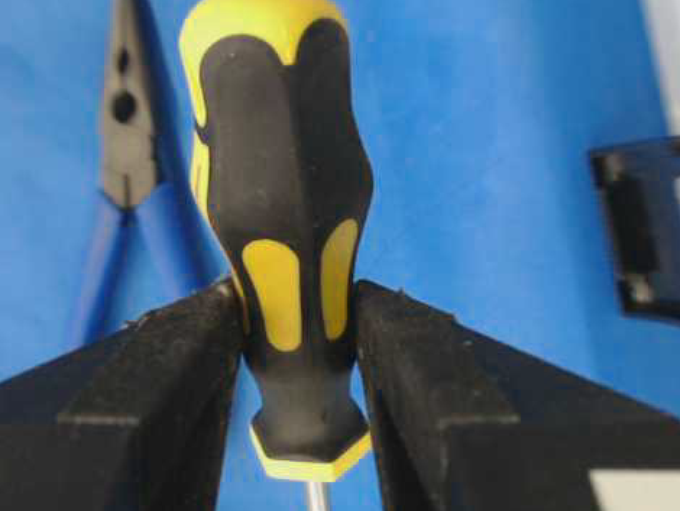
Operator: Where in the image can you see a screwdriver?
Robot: x=278, y=193
